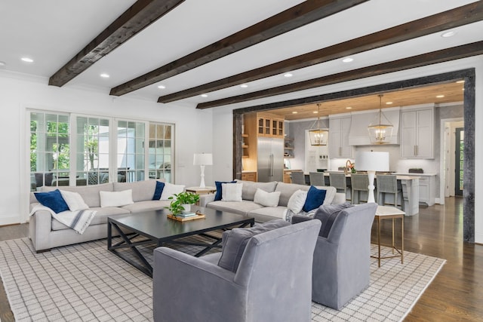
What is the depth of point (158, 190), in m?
5.387
